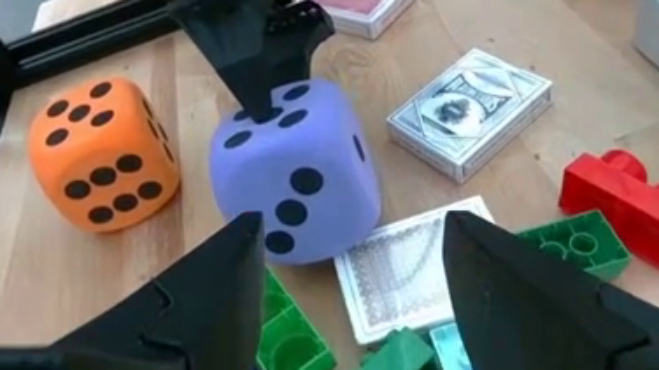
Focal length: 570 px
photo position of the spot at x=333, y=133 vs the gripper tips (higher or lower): Higher.
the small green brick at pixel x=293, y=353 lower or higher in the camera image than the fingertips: Lower.
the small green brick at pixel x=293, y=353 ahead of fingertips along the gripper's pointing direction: 12.4 cm.
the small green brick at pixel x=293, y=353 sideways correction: 1.4 cm left.
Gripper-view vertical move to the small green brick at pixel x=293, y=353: Down.
